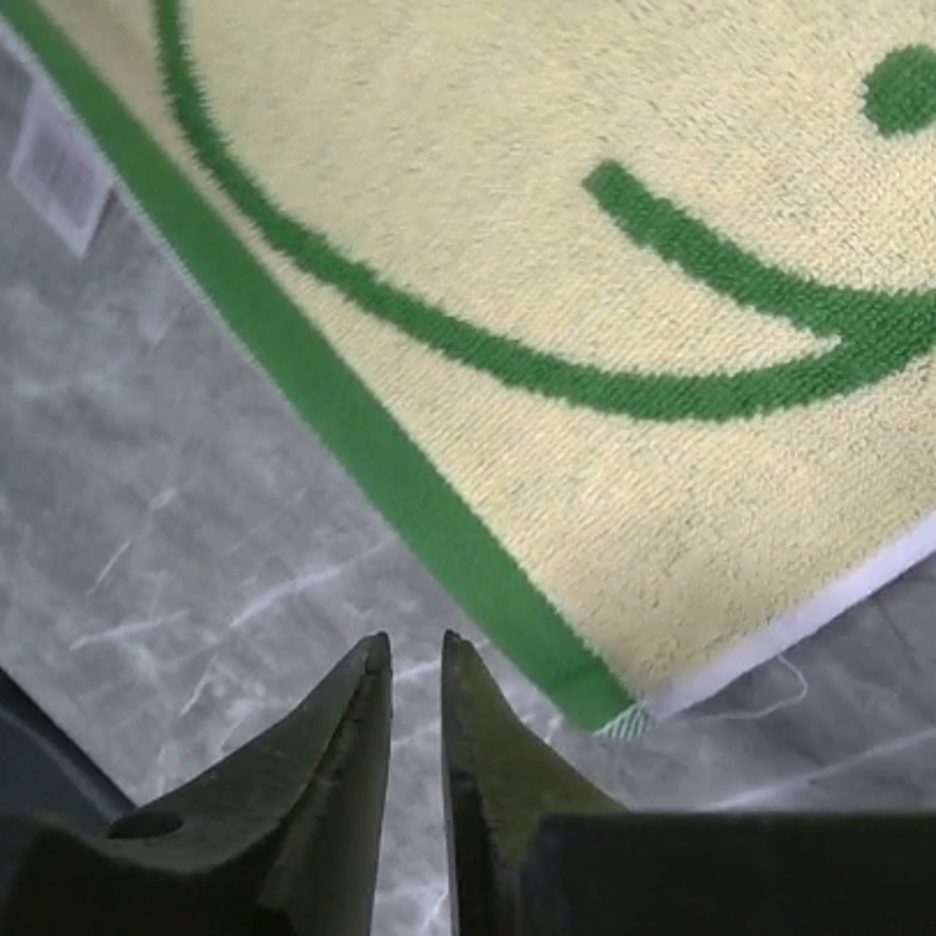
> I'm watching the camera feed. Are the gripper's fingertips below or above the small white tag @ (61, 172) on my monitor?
Below
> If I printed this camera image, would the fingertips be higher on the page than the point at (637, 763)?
Yep
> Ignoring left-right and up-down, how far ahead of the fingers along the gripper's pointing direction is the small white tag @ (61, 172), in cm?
Approx. 12.4 cm
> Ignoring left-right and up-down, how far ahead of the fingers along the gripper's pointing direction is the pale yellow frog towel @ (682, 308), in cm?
Approx. 4.8 cm
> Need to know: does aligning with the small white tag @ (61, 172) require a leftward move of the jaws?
Yep
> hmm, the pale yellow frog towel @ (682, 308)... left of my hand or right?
Right
